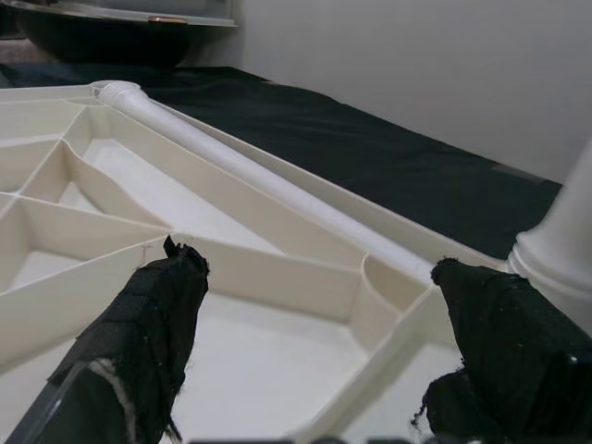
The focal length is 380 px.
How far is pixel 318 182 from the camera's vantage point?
26.3cm

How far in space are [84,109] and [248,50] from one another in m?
0.555

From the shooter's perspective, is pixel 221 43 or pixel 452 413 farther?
pixel 221 43

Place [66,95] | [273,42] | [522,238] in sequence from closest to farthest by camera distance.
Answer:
[522,238]
[66,95]
[273,42]

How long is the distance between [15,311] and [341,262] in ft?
0.528

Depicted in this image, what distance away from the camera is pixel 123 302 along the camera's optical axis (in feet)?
0.231

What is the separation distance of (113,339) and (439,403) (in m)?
0.071

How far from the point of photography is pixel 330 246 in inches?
9.06

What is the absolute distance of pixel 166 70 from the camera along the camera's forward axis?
0.796 meters

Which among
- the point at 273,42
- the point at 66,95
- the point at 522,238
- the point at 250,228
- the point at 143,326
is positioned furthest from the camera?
the point at 273,42

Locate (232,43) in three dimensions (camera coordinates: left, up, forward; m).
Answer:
(0.154, 0.410, 0.859)

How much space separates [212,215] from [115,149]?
15.8cm

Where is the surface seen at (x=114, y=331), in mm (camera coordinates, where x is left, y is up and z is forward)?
(31, -18, 64)

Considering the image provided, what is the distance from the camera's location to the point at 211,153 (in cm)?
30.7

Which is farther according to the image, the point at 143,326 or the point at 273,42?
the point at 273,42

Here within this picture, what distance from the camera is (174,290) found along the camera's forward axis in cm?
8.3

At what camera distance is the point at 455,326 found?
3.69 inches

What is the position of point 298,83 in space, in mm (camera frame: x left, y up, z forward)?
(4, 306, 827)

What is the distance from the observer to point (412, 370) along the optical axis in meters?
0.172

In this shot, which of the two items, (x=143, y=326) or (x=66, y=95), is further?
(x=66, y=95)

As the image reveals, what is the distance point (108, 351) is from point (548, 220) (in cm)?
20.1

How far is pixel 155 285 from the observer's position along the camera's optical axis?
76mm

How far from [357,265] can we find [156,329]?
0.157 metres
